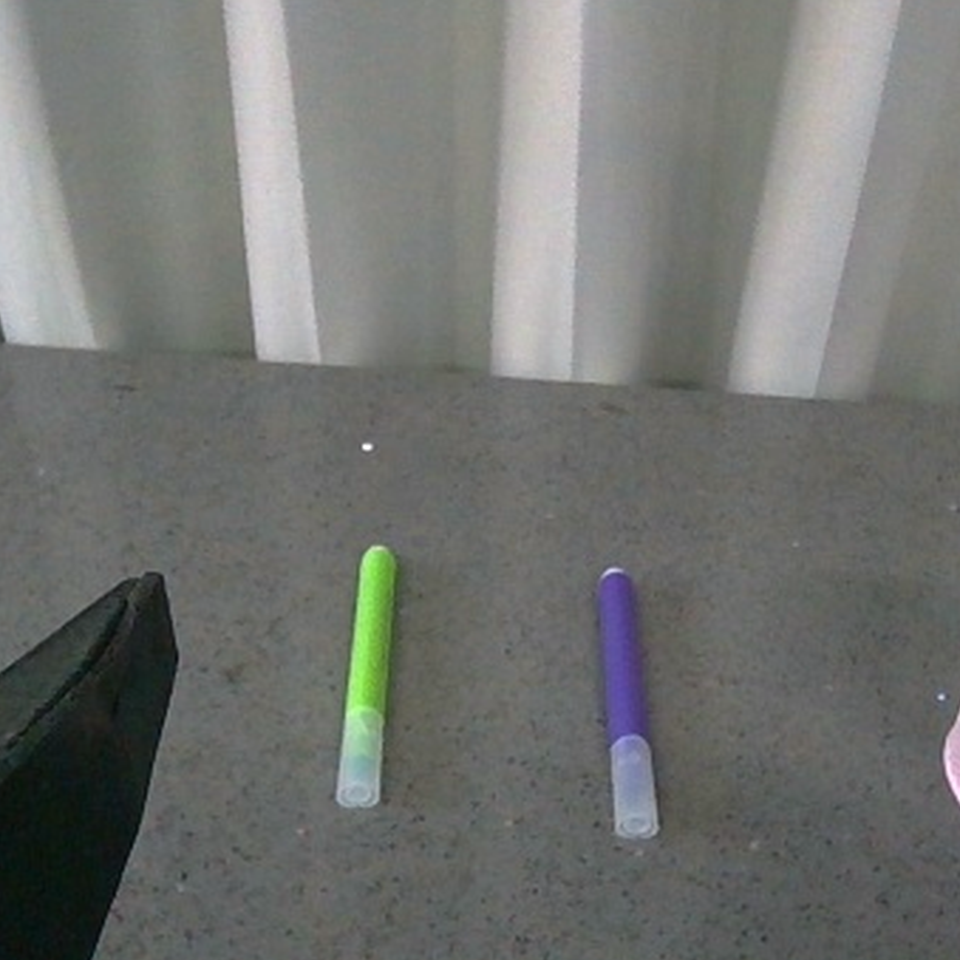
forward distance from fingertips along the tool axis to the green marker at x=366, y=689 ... 25.3 cm
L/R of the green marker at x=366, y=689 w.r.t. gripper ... Left
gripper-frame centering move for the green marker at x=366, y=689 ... 6.8 cm left and 26.1 cm down
